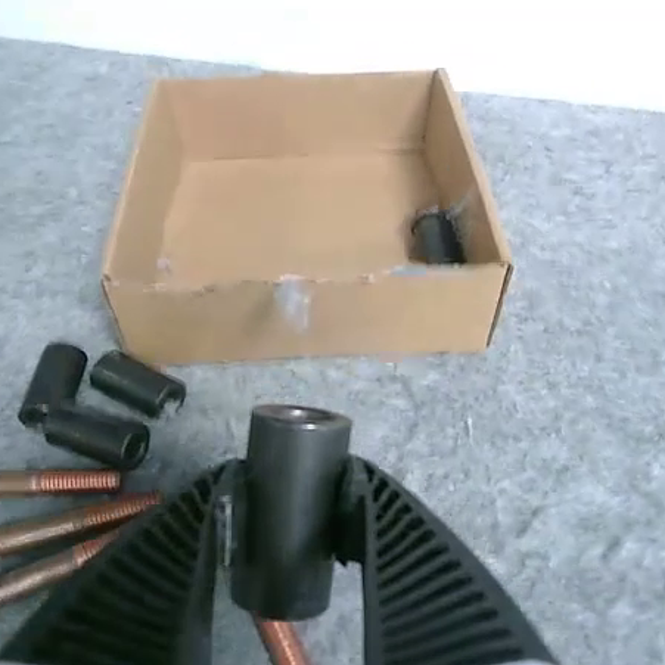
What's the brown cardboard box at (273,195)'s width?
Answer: Measured across, the brown cardboard box at (273,195) comes to 15.0cm.
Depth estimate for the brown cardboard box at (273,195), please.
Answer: Relative to the camera, the brown cardboard box at (273,195) sits at a depth of 35.3cm.
